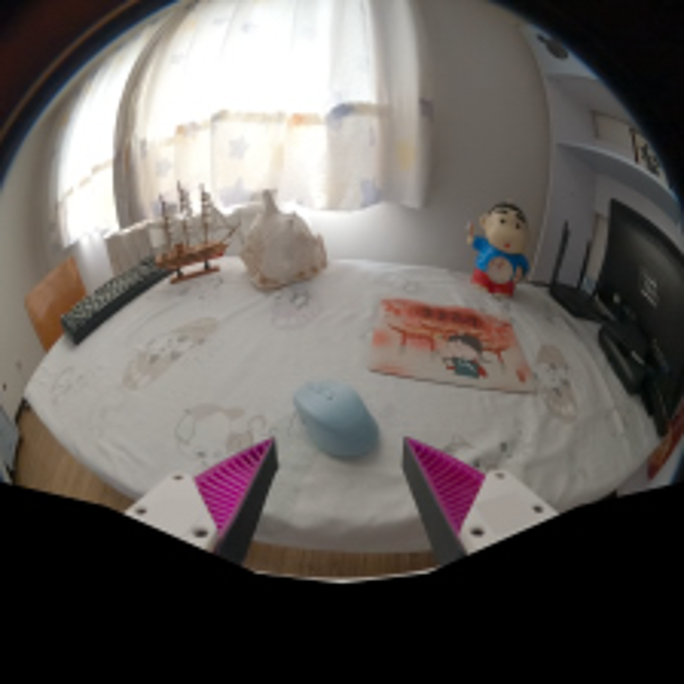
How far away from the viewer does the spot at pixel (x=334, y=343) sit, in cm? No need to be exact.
39 centimetres
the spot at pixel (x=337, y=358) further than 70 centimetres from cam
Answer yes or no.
No
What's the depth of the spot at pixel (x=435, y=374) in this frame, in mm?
342 millimetres
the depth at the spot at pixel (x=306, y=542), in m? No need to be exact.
0.18 metres
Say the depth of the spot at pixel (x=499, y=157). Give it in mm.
576 millimetres
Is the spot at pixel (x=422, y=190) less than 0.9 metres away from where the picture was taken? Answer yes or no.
Yes
